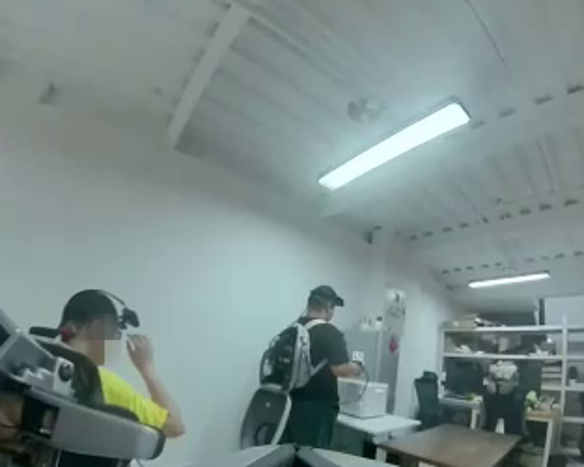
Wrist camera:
If I'm looking through this camera, how far away is the point at [491, 180]? Report lengths in feet.
around 9.1 feet
closer one? the point at [338, 240] / the point at [512, 88]
the point at [512, 88]
For the log: distance between the point at [512, 88] and the point at [491, 180]? Report lengths in feet.
around 4.1 feet
How far does the point at [258, 383] lie from the point of view of this shot? Report lengths in feet.
around 8.5 feet
So is the point at [92, 426] further from the camera than 0.2 feet, would you say? Yes or no?
yes
Say the depth of the point at [510, 408]. Report lengths in feet.
around 8.1 feet
What's the distance from my viewpoint to the point at [495, 316]? Report lengths in feet.
around 18.1 feet
Compute the norm of the vector from the point at [495, 316] to the point at [92, 426]. Report lengths in feet.
around 24.4 feet
